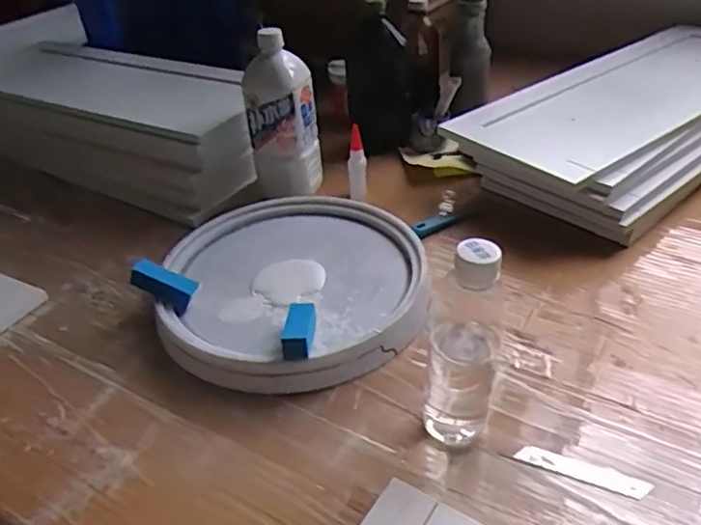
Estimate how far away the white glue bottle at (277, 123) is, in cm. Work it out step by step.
Endpoints: (269, 27), (291, 196)
True span ≈ 22.1 cm
Span in the image = √((291 − 269)² + (196 − 27)²) = 170 px
Focal length ≈ 630 px
Distance = focal length × true span ÷ span in the image = 630 × 22.1 ÷ 170 = 81.9 cm
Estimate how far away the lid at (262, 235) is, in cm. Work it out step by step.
Endpoints: (153, 304), (429, 304)
True span ≈ 30.3 cm
Span in the image = 429 − 153 = 276 px
Distance = focal length × true span ÷ span in the image = 630 × 30.3 ÷ 276 = 69.2 cm
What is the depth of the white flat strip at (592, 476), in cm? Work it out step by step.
Endpoints: (519, 449), (649, 492)
True span ≈ 11.0 cm
Span in the image = √((649 − 519)² + (492 − 449)²) = 137 px
Distance = focal length × true span ÷ span in the image = 630 × 11.0 ÷ 137 = 50.6 cm
